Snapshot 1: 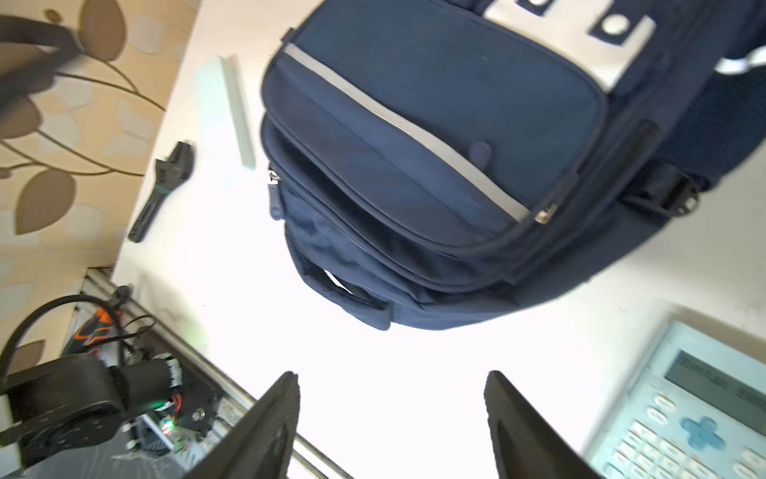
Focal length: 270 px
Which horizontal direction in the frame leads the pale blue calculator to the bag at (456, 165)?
left
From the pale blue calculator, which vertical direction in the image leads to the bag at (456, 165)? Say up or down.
up
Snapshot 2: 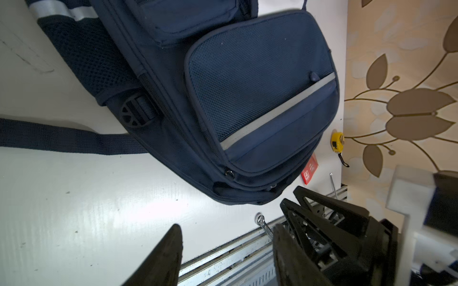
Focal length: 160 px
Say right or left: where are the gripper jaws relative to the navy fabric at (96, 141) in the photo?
right
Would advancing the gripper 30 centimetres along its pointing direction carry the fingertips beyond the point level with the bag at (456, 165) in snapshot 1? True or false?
true
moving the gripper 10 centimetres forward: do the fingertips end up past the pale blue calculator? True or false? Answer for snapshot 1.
true
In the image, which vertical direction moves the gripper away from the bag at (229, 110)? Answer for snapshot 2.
down
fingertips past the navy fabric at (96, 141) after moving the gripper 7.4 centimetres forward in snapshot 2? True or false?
false
